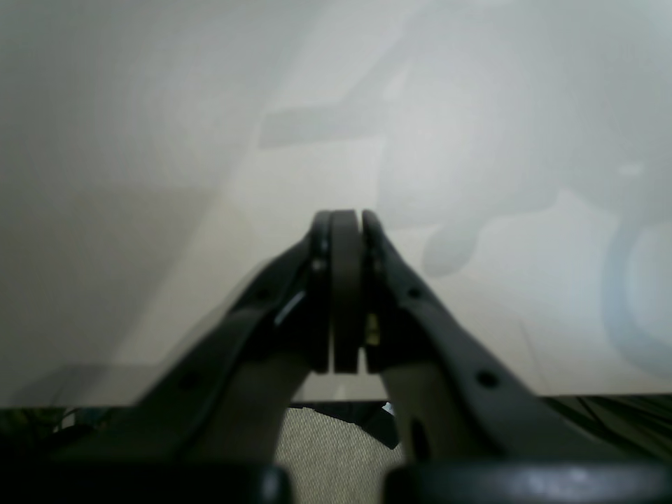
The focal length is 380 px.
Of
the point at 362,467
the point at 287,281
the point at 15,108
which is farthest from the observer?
the point at 362,467

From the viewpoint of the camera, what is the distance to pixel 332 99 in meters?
0.15

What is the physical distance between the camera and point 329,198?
148 mm

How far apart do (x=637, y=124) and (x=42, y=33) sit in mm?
237

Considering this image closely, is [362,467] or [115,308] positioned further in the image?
[362,467]

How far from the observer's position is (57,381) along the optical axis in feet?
0.47

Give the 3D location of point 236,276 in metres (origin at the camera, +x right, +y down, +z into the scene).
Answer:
(-0.038, 0.009, 0.146)

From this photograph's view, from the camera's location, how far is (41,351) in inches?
5.62

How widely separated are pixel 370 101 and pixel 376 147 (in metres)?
0.02

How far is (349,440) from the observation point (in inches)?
32.51

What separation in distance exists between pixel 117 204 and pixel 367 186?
9.5 cm

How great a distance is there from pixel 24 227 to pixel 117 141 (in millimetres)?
47

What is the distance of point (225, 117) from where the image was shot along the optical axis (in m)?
0.15

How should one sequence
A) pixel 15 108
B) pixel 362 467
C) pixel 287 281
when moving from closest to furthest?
1. pixel 287 281
2. pixel 15 108
3. pixel 362 467

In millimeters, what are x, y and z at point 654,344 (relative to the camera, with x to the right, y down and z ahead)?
(135, 39, 156)

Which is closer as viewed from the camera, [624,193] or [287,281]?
[287,281]

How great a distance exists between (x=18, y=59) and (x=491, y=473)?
0.636 ft

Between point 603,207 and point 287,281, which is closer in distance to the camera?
point 287,281

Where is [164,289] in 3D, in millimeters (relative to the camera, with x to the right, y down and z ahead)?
(-65, 14, 145)

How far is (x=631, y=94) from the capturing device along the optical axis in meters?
0.15

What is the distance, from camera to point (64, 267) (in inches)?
5.64

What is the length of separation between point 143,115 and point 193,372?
11.7cm

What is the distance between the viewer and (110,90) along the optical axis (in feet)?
0.47
